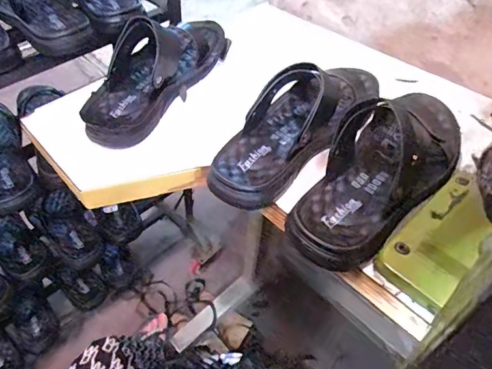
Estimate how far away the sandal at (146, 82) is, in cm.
59.6
